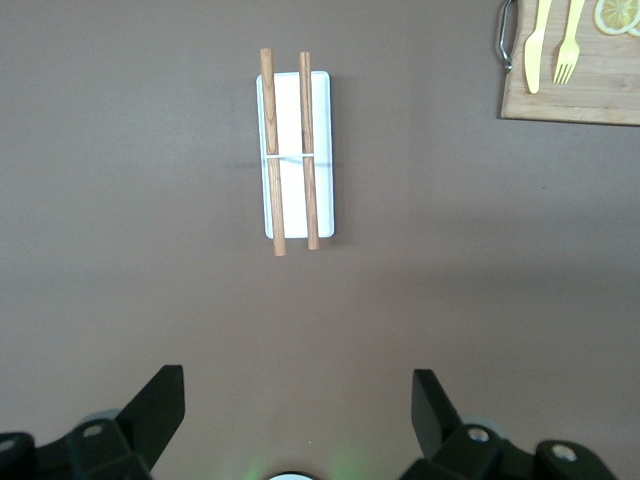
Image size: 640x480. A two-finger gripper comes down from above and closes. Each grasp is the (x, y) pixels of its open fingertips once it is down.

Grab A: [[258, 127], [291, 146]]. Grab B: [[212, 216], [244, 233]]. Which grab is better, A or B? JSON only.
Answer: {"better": "A", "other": "misses"}

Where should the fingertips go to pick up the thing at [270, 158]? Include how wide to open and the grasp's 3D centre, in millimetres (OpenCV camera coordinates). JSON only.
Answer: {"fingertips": [[262, 149], [291, 146]], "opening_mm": 37, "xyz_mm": [-57, -120, 481]}

